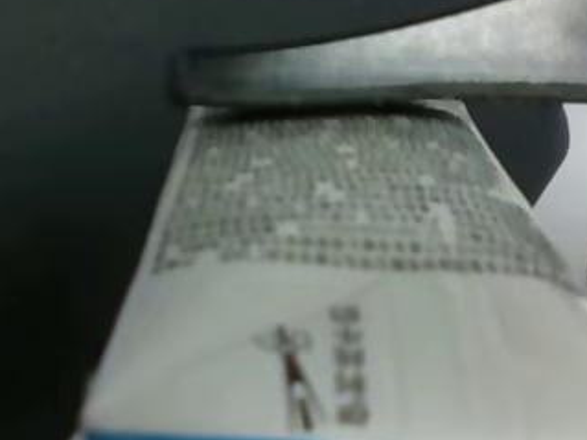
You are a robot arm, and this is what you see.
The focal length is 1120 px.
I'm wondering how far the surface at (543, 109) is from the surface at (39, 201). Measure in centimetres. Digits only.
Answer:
44.5
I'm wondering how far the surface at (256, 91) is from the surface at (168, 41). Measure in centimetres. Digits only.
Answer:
36.5
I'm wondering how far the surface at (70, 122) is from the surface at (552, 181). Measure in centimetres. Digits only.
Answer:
43.9
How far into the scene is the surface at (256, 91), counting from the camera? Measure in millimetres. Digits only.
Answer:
126
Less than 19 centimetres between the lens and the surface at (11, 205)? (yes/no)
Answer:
no
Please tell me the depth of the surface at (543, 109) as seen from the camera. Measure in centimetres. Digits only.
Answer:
76.4
